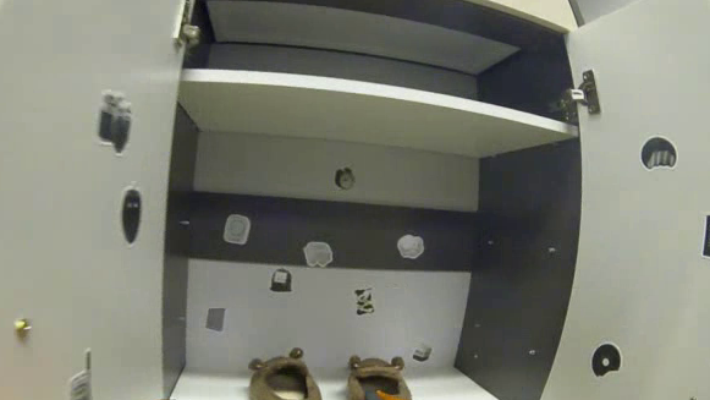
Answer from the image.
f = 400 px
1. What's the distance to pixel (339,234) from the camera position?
Pixel (339,234) sits about 0.642 metres away.
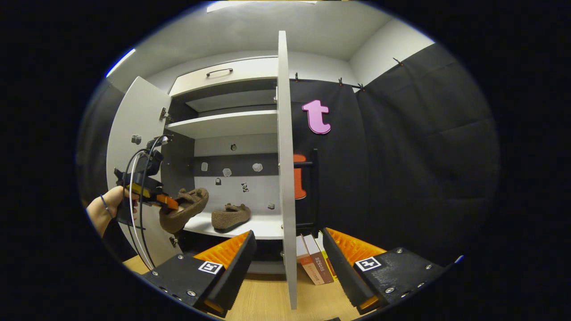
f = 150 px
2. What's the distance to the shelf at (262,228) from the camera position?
The shelf at (262,228) sits about 0.458 metres away.
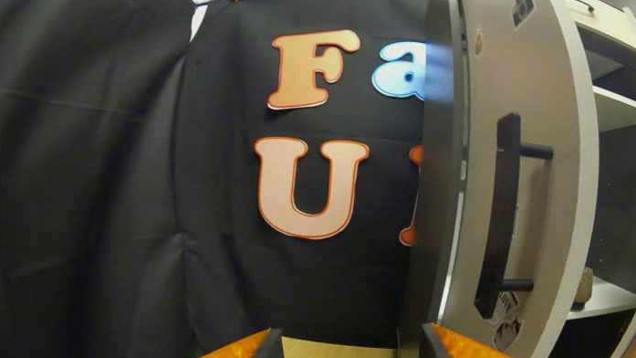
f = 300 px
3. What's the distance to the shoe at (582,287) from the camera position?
The shoe at (582,287) sits about 0.313 metres away.
